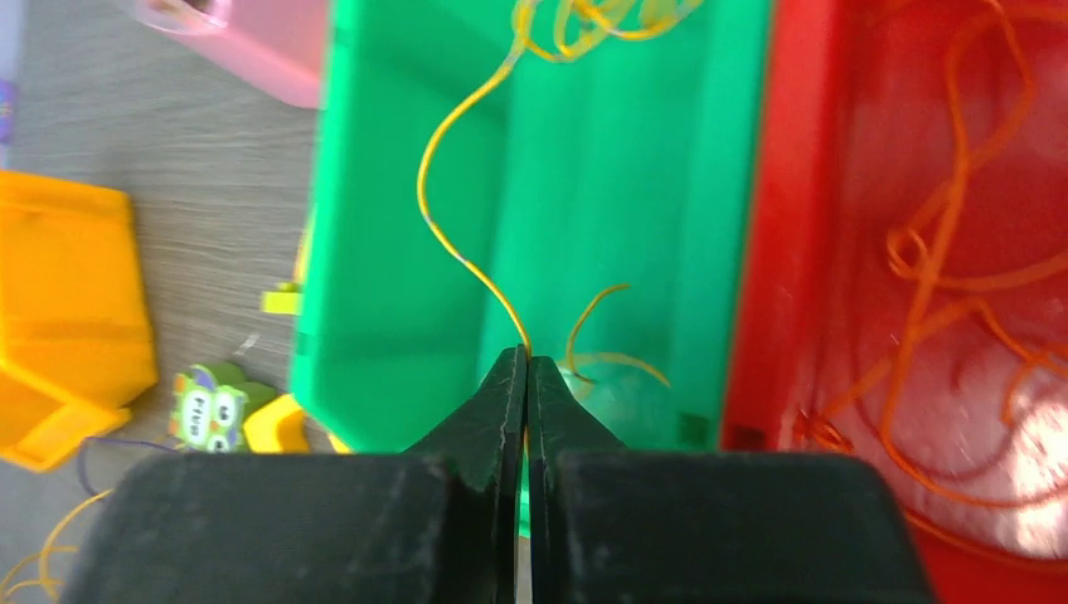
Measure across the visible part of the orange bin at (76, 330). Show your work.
Real size ~ 16.8 cm
Edge pixels: (78, 184), (78, 444)
Size in the image = 444 - 184 = 260 px
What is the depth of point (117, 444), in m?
0.379
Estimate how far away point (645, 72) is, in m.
0.185
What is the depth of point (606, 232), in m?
0.191
